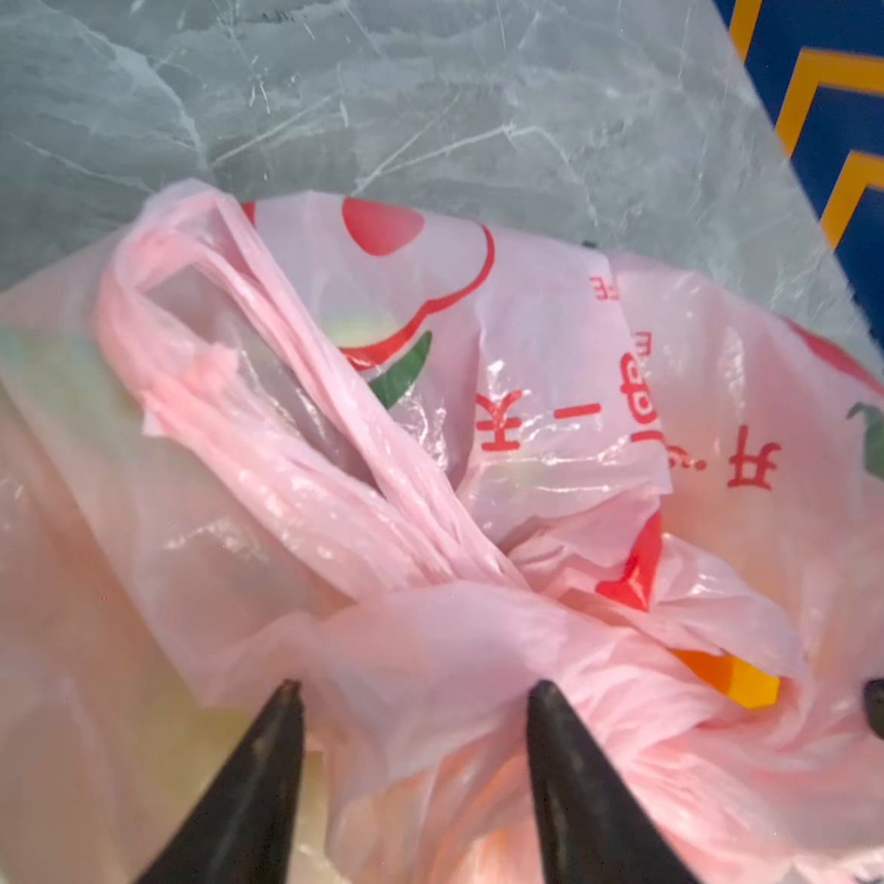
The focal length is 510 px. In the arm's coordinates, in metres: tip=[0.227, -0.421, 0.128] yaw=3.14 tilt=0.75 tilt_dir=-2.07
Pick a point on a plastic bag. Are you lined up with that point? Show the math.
Plastic bag: pixel (573, 475)
Where the gripper would land if lowered vertically: (413, 715)
Offset right in the picture ≈ 0.040 m
Offset up in the picture ≈ 0.042 m
Picture right, in the arm's axes = (cos(yaw), sin(yaw)) = (cos(3.14), sin(3.14)) = (-1.000, 0.002)
Picture up, in the arm's axes = (-sin(yaw), cos(yaw)) = (-0.002, -1.000)
Move = offset right × picture right + offset up × picture up = 0.040 × (-1.000, 0.002) + 0.042 × (-0.002, -1.000) = (-0.040, -0.042) m
Target = tip + move = (0.227, -0.421) + (-0.040, -0.042) = (0.187, -0.463) m
Distance to move = √((-0.040)² + (-0.042)²) = 0.058 m
Lined up (within 0.02 m)? 0.058 ≥ 0.02, so no
